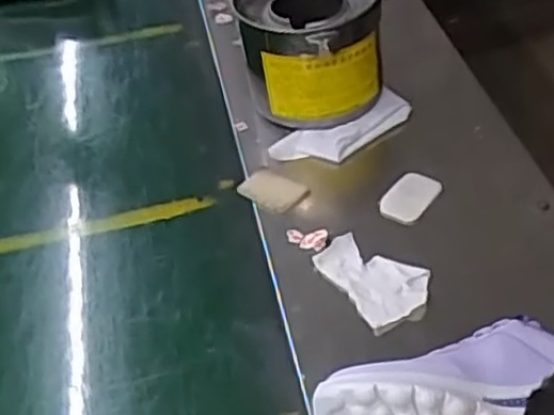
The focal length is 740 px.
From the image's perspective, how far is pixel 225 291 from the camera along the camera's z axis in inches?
25.63

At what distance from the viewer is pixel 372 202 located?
66.6 cm

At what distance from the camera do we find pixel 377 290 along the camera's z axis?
59.0 centimetres

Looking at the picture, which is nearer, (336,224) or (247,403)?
(247,403)

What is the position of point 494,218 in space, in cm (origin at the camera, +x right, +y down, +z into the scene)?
(19.4, 0.9, 64.1)

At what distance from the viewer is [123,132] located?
0.834 meters

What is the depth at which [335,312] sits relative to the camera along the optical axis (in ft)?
1.924

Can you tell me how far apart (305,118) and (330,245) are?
0.170 m

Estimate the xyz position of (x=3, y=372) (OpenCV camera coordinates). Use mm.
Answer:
(-211, 132, 613)

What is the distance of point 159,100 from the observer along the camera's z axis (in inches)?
34.45

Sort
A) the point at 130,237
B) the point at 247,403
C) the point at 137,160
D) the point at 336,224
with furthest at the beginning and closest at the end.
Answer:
the point at 137,160 → the point at 130,237 → the point at 336,224 → the point at 247,403

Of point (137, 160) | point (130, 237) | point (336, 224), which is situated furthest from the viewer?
point (137, 160)

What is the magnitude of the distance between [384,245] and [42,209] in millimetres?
349

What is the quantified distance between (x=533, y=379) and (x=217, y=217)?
0.372 meters

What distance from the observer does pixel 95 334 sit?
63.8 centimetres

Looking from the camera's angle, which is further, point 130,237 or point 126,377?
point 130,237

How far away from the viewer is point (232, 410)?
21.98 inches

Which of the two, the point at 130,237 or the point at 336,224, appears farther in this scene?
the point at 130,237

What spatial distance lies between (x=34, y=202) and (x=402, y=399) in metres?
0.487

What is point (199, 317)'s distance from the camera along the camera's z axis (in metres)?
0.626

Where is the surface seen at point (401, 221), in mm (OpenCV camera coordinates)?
(112, 13, 649)

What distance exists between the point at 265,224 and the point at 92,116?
300mm
